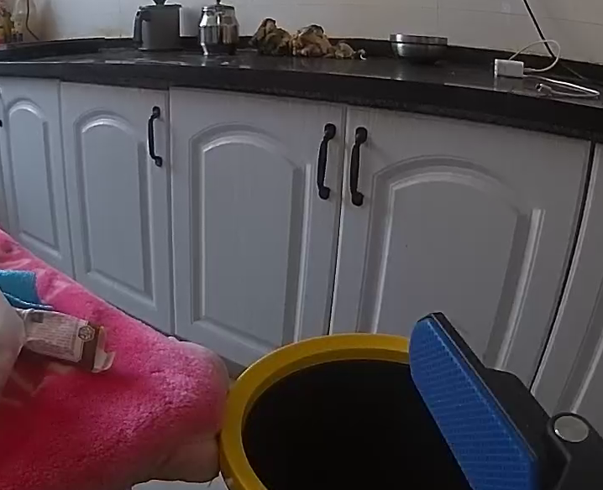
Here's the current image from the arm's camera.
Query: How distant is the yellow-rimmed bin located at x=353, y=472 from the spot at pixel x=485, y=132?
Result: 19.0 inches
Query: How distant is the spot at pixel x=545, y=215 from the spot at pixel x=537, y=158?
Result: 3.2 inches
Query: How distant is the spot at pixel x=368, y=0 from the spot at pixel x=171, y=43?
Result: 26.0 inches
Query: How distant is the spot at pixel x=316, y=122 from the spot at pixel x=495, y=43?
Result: 24.1 inches
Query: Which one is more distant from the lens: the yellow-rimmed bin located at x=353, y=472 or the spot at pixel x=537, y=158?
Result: the spot at pixel x=537, y=158
